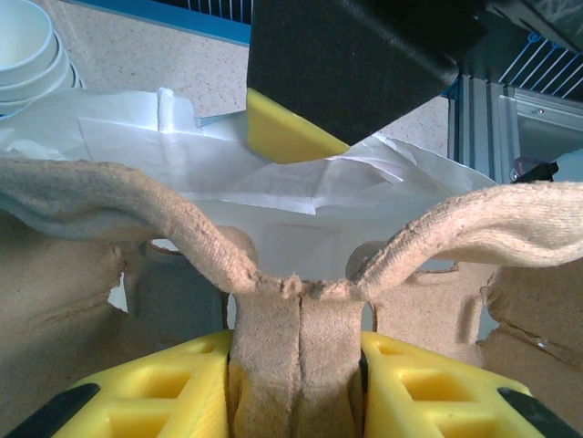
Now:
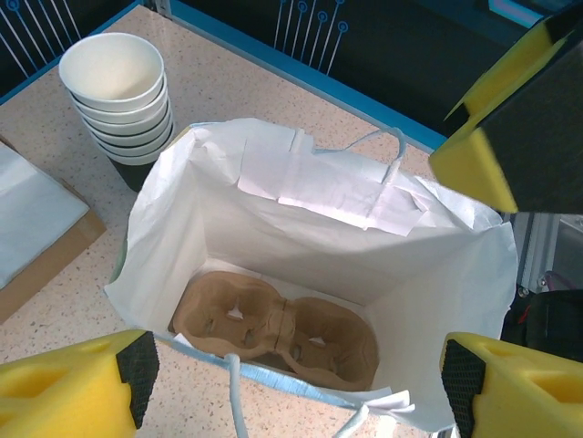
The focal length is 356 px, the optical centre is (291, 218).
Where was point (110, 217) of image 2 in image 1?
hidden
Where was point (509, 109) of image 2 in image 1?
moved
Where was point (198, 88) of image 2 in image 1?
[117, 66]
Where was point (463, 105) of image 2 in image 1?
moved
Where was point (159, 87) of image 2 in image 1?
[53, 47]
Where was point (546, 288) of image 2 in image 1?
[519, 181]
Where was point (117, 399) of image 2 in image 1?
on the gripper
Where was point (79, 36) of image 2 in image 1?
out of view
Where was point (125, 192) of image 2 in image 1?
hidden
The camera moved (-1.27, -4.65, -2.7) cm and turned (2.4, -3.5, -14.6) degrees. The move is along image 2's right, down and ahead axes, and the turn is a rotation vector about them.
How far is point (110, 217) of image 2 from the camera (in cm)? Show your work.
Match in image 1: hidden, so can't triangulate
Depth by eye ≈ 45.3 cm
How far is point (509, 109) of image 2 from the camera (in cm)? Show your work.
Match in image 1: it moved, so can't triangulate
Depth by eye ≈ 11.1 cm
